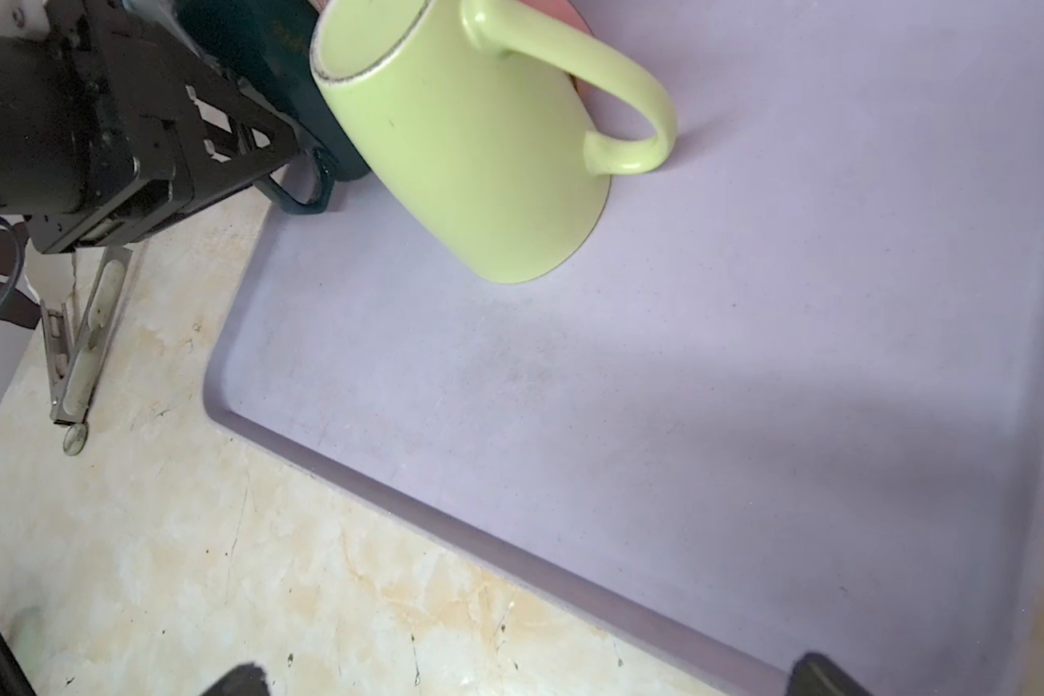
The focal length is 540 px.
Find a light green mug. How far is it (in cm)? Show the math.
Position in the image: (439, 66)
Edge pixels: (387, 187), (551, 19)
Size in pixels = √((551 - 387)² + (187 - 19)²) = 235 px
Actual size ≈ 7.8 cm
Distance = focal length × actual size / size in pixels = 540 × 7.8 / 235 = 17.9 cm
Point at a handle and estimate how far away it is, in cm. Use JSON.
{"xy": [503, 26], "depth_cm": 16.4}
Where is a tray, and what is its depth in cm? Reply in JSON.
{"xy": [737, 429], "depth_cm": 18.2}
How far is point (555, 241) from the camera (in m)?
0.225
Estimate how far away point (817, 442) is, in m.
0.169
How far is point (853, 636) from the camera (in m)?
0.151
